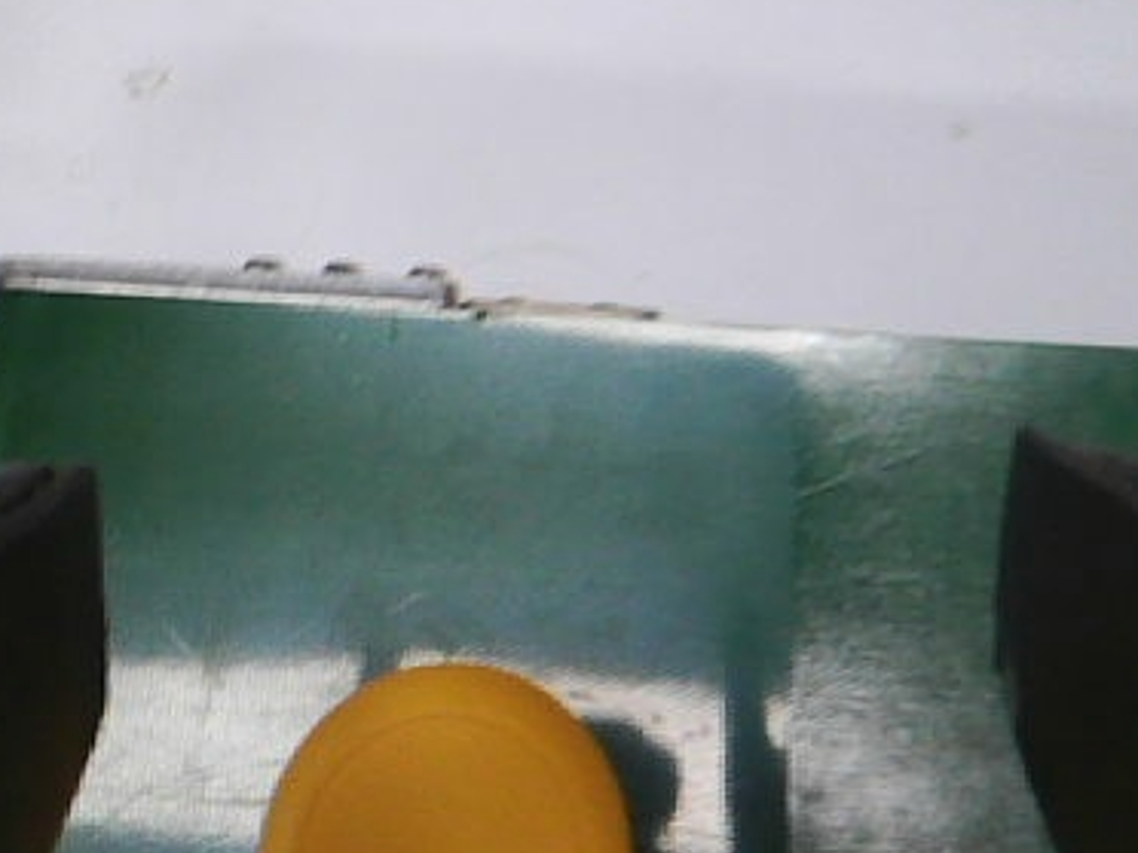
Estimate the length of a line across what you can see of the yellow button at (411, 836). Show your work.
Physical span ≈ 3.8 cm
Edges: (264, 836), (628, 836)
Span in the image = 628 - 264 = 364 px
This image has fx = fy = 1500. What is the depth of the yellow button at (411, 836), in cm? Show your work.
Depth = focal length * physical span / span in the image = 1500 * 3.8 / 364 = 15.7 cm
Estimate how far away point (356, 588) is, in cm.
23.1
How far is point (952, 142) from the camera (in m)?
0.32
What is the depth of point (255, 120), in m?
0.33
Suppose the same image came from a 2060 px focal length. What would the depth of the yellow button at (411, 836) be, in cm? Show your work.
Depth = focal length * physical span / span in the image = 2060 * 3.8 / 364 = 21.5 cm
